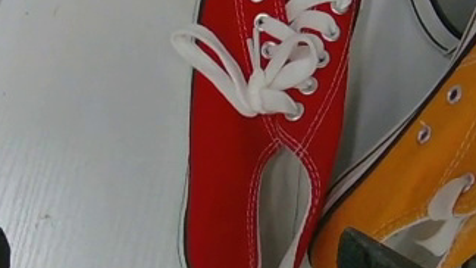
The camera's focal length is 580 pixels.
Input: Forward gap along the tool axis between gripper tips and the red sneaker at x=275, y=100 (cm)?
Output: 12.1
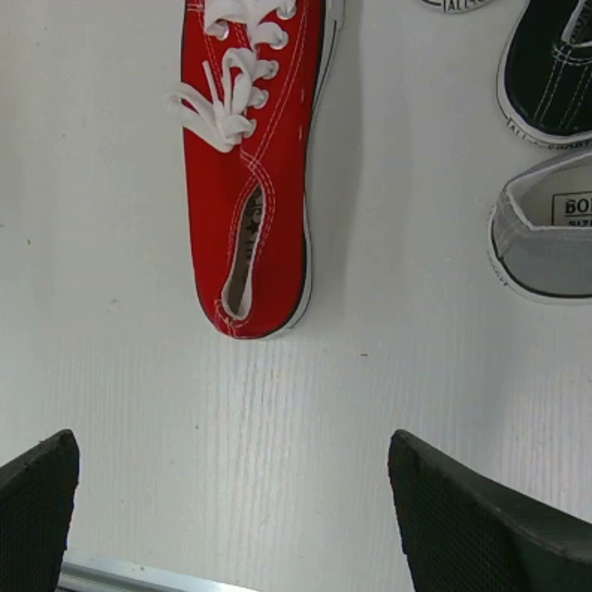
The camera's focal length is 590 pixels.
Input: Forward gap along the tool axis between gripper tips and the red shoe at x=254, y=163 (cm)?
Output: 17.0
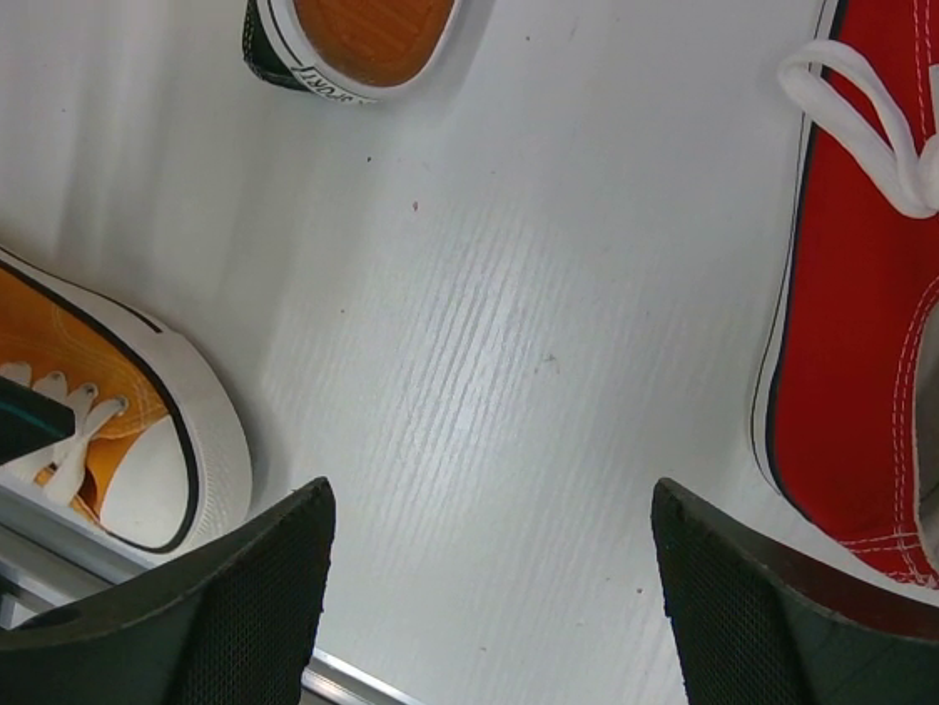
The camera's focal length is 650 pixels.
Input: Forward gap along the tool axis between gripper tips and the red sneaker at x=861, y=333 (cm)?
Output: 5.3
